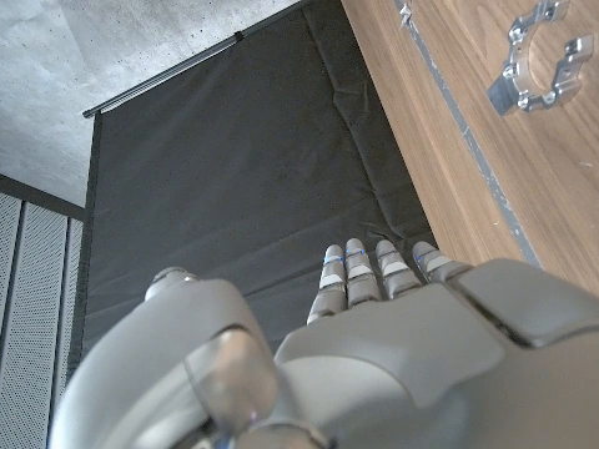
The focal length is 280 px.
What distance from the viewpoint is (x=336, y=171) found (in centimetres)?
63.5

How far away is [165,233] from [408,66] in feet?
2.10

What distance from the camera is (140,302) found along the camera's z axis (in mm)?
680

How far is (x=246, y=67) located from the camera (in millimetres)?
866

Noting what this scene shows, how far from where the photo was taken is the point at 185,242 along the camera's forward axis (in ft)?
2.30

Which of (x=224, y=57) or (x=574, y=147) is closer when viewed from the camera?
(x=574, y=147)

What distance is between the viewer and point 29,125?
45.16 inches

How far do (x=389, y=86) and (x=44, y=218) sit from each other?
1.64 m

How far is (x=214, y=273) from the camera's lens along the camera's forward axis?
643 mm

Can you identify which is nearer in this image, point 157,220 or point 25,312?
point 157,220

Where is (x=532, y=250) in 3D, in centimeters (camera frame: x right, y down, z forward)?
(21.0, 2.1, 23.2)

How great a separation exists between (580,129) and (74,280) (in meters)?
1.84

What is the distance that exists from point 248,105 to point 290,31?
262 mm

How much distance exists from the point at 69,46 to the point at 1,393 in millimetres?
1127

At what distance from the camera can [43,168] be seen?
1.31 metres

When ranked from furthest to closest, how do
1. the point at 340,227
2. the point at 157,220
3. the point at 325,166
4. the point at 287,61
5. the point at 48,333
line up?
the point at 48,333
the point at 287,61
the point at 157,220
the point at 325,166
the point at 340,227

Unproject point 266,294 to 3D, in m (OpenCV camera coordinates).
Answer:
(-0.066, 0.136, 0.583)

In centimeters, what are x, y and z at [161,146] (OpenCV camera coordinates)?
(-39.7, -20.8, 85.7)

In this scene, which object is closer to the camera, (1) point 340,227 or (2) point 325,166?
(1) point 340,227

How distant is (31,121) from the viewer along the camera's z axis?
1.14 m

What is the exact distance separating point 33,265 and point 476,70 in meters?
1.71

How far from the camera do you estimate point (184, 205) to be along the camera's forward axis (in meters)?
0.74

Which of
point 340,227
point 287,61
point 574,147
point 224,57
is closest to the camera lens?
point 574,147
